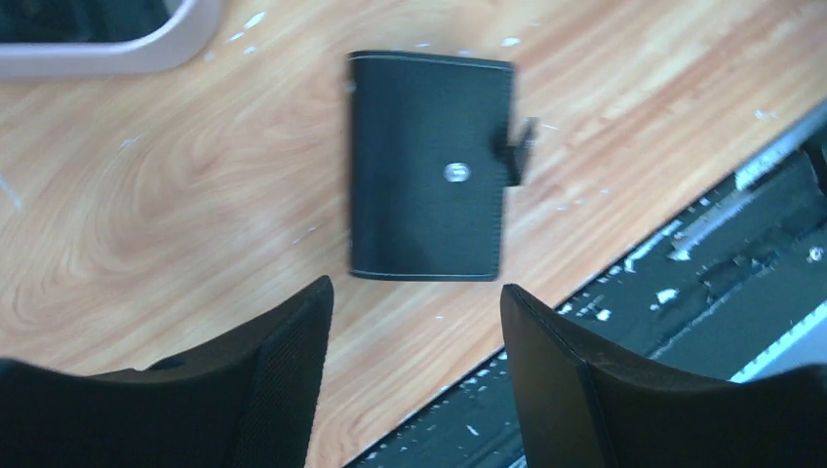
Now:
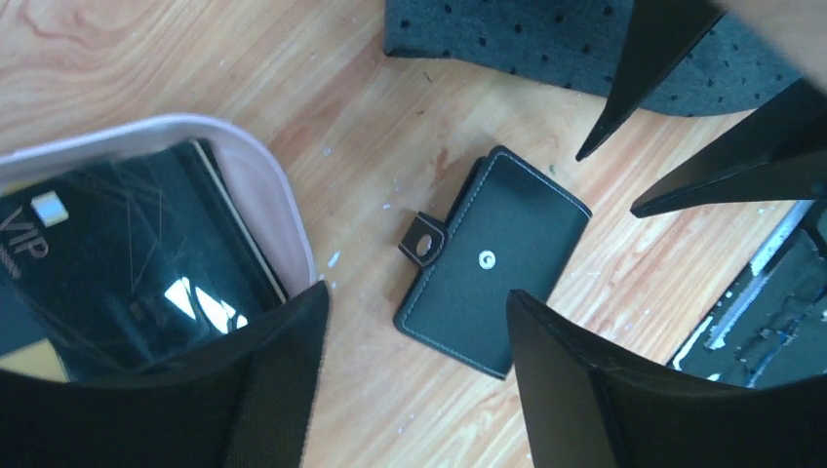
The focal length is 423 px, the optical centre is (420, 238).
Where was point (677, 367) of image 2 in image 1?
[629, 269]
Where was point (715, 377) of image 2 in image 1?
[670, 294]
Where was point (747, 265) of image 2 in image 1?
[732, 174]
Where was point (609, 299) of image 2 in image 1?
[563, 162]
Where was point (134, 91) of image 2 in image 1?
out of view
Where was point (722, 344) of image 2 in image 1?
[686, 257]
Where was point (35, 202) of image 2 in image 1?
out of view
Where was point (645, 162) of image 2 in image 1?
[632, 15]
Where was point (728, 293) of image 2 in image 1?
[704, 201]
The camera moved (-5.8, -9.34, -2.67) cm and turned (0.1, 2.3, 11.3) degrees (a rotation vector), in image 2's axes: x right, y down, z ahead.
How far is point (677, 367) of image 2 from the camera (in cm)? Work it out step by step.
Match in image 1: (629, 269)
Lens distortion: small
Without the rotation = (629, 269) rotated by (-0.1, -2.3, -11.3) degrees = (610, 230)
Disparity in y = 230 - 367 = -137 px
Pixels from centre = 230 - 238 = -8 px
Depth = (focal length * move down - pixels from centre * move ahead) / disparity = (423 * (-9.34) - (-8) * (-2.67)) / (-137) = (-3950.82 - 21.36) / (-137) = -3972.18 / (-137) = 29.0 cm
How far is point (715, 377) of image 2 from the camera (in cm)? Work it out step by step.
Match in image 1: (670, 294)
Lens distortion: small
Without the rotation = (670, 294) rotated by (-0.1, -2.3, -11.3) degrees = (654, 246)
Disparity in y = 246 - 377 = -131 px
Pixels from centre = 246 - 238 = 8 px
Depth = (focal length * move down - pixels from centre * move ahead) / disparity = (423 * (-9.34) - 8 * (-2.67)) / (-131) = (-3950.82 - (-21.36)) / (-131) = -3929.46 / (-131) = 30.0 cm
